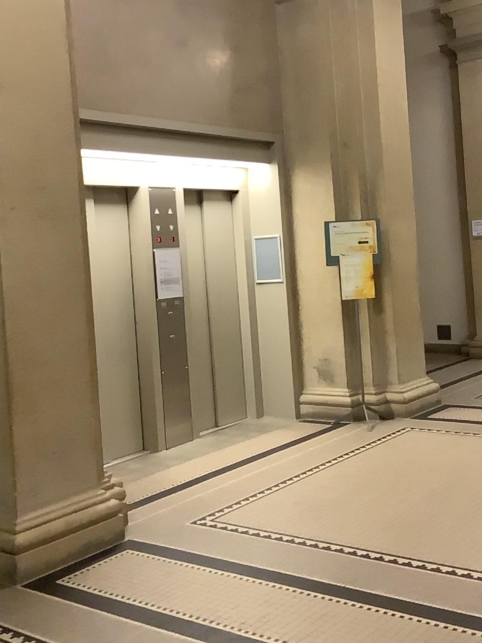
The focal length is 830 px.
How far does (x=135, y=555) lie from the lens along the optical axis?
4.51 meters

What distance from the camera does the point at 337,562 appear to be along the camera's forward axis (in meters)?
4.15

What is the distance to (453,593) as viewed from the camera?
12.1 ft

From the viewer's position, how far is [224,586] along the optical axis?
4.01 meters

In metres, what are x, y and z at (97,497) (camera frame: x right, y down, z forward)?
(-0.80, 0.98, 4.78)

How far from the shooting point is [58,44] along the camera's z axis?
4.66m

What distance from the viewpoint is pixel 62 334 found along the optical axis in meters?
4.66

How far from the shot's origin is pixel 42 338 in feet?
15.1

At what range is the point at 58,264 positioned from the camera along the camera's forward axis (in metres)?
4.65

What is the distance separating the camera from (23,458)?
4.54 meters
